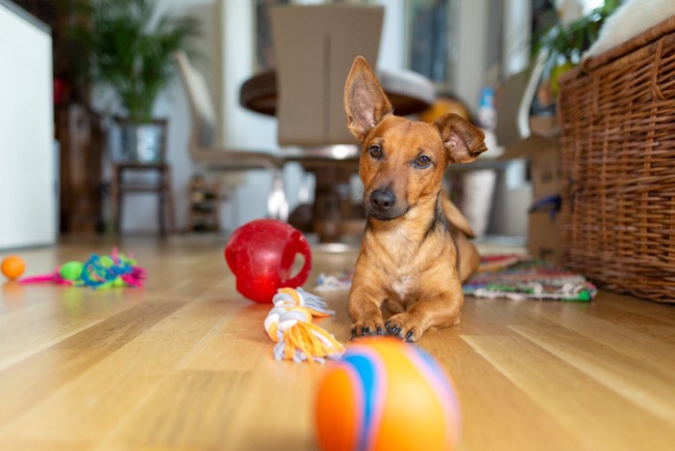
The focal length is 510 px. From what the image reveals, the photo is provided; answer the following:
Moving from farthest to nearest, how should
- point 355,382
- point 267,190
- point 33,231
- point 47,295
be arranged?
point 267,190
point 33,231
point 47,295
point 355,382

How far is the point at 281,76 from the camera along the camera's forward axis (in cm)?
326

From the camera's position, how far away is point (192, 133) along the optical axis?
4184 millimetres

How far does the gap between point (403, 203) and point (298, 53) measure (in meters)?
2.17

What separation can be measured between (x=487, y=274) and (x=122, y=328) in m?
1.56

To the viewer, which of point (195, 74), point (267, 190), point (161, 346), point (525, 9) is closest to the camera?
point (161, 346)

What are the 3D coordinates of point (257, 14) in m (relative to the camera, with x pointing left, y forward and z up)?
(1.07, 6.84, 2.83)

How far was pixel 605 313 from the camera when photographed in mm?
1569

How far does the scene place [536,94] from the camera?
4145mm

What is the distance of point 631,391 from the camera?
0.89m

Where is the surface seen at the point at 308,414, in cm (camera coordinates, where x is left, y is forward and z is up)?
(4, 77, -29)

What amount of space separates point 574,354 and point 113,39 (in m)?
6.34

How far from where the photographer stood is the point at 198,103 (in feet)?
13.9

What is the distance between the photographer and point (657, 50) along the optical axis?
1562 mm

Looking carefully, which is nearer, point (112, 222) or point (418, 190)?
point (418, 190)

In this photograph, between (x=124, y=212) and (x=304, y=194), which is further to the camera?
(x=124, y=212)

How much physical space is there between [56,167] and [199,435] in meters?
5.89

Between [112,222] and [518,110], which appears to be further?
[112,222]

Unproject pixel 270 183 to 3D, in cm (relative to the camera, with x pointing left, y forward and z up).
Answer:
(93, 706, 59)

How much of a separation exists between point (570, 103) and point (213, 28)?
589cm

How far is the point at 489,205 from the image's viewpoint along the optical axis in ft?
18.4

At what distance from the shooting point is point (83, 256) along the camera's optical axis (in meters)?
3.17

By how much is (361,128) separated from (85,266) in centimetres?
126
